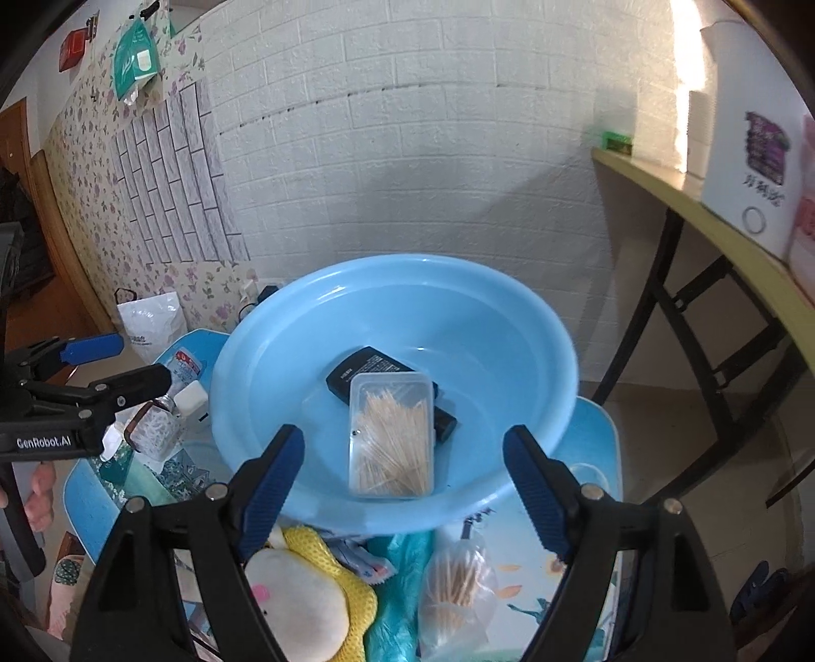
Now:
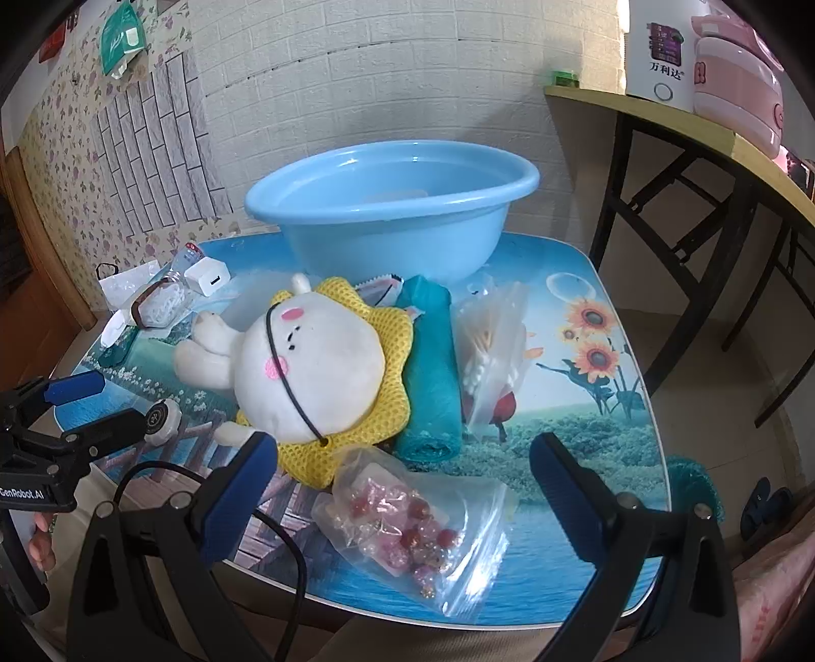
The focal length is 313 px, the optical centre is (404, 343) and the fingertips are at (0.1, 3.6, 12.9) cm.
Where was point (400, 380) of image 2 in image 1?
[360, 640]
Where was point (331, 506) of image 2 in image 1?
out of view
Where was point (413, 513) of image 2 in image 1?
out of view
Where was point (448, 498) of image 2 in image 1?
out of view
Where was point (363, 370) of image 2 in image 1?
[328, 631]
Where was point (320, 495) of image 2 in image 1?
out of view
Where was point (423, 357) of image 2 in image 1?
[386, 617]
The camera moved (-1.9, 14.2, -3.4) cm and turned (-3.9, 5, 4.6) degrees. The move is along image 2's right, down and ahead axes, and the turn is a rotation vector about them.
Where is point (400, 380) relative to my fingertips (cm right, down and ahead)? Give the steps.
Match in image 1: (360, 640)
Lens distortion: too large to triangulate
Estimated depth: about 15.5 cm
Right of the camera = (x - centre x) * depth / focal length = (400 - 404) * 15.5 / 313 = -0.2 cm
Down from the camera = (y - centre y) * depth / focal length = (380 - 343) * 15.5 / 313 = 1.8 cm
From the fingertips = (right, down, depth) - fingertips = (-0.2, 1.8, 15.5) - (0.1, 3.6, 12.9) = (-0.3, -1.8, 2.6) cm
Is that point where the fingertips would close? no
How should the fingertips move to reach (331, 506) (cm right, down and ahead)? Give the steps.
Match in image 1: out of view, so can't triangulate
Estimated depth: about 11.9 cm
Right of the camera: about -3.1 cm
Down from the camera: about 7.0 cm
From the fingertips = (right, down, depth) - fingertips = (-3.1, 7.0, 11.9) - (0.1, 3.6, 12.9) = (-3.2, 3.4, -1.0) cm
Is that point where the fingertips would close? no
